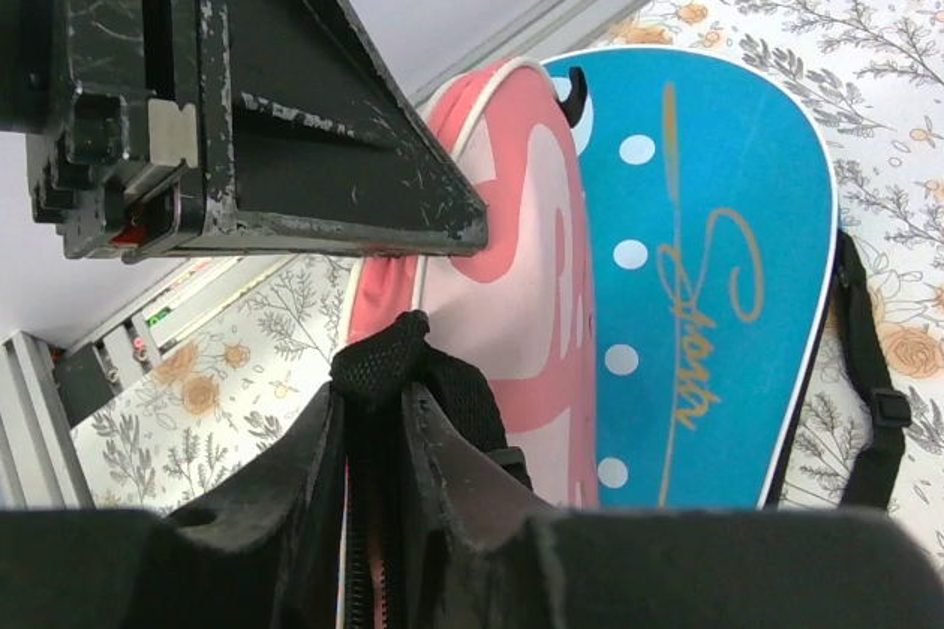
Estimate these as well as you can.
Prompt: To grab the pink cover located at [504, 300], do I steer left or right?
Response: right

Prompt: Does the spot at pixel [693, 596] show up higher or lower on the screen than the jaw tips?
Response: lower

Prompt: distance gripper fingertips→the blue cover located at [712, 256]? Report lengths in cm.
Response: roughly 29.4 cm

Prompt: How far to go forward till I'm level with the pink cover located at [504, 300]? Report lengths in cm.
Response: roughly 3.1 cm

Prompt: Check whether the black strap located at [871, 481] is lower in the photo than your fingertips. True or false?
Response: true

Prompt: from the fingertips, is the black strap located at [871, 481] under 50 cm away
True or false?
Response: true

